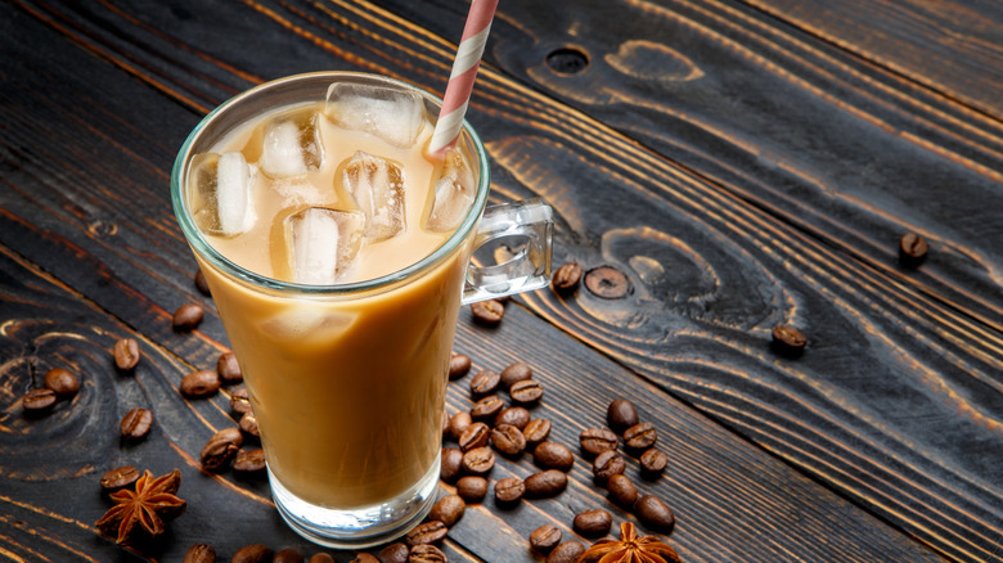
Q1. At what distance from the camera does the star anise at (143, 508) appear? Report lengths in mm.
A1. 477mm, roughly.

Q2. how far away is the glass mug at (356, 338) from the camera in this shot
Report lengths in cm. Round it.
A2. The depth is 41cm.

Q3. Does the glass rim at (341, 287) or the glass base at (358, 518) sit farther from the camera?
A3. The glass base is the more distant one.

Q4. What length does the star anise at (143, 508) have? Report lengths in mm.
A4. It measures roughly 30mm.

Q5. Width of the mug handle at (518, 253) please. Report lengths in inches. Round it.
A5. Something like 1in.

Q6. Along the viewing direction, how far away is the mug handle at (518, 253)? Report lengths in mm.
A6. 474mm or so.

